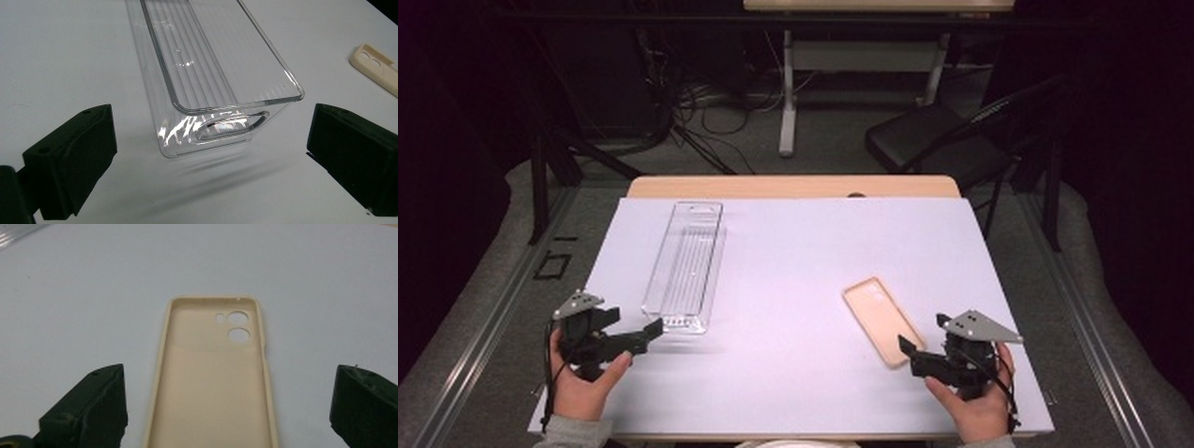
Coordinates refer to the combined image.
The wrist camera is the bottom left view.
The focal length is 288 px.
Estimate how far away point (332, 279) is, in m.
0.289
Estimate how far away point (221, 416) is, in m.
0.190
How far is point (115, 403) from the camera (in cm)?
8.3
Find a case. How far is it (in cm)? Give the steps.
Position in the image: (215, 403)
Edge pixels: (153, 399), (272, 399)
Span in the image = 272 - 153 = 119 px
Real span ≈ 8.1 cm
Distance = focal length * real span / span in the image = 288 * 8.1 / 119 = 19.6 cm
